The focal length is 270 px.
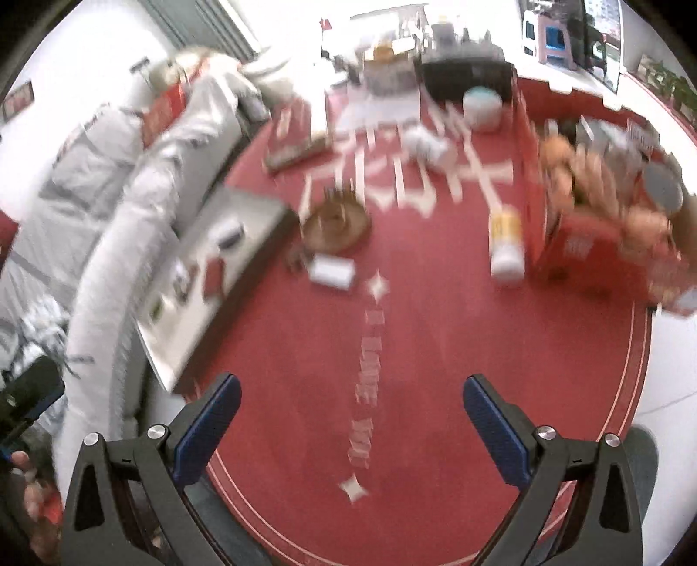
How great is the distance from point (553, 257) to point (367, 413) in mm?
201

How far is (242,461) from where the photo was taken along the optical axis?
0.23 meters

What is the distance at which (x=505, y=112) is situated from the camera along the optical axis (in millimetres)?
306

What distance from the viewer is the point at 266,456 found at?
22.8 cm

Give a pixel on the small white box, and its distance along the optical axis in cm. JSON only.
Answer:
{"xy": [330, 270], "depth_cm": 27.5}

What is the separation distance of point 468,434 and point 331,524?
14.9 centimetres

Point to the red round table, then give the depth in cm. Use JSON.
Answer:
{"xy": [458, 348], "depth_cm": 21.3}

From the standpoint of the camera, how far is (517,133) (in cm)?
27.3

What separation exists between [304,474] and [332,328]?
146 millimetres

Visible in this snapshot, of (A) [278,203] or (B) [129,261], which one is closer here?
(A) [278,203]

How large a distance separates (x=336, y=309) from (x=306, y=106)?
475 millimetres

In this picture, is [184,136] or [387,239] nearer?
[387,239]

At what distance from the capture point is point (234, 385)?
0.10 metres

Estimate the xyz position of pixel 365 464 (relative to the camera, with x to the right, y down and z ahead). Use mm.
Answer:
(12, 142, 198)

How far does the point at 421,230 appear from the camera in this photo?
27.0 centimetres

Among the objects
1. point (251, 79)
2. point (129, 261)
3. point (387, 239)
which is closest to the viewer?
point (387, 239)

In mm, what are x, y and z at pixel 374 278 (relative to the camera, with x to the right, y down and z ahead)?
(23, -19, 266)

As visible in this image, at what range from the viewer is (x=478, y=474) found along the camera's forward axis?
0.537 feet

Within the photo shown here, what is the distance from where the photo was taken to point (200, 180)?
104.9 cm
